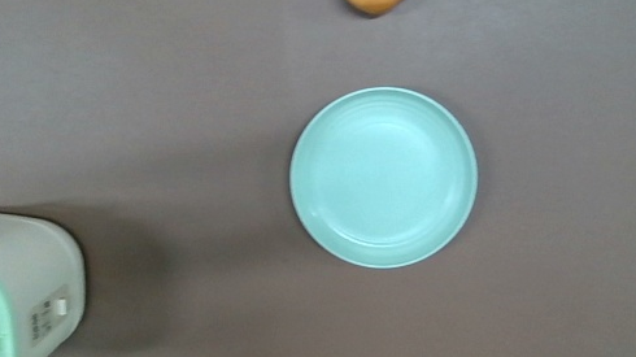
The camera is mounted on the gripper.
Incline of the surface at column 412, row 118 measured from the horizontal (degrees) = 11
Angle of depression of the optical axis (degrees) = 78
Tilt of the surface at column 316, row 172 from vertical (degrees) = 78
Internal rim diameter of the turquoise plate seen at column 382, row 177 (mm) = 186
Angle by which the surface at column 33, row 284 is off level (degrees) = 85
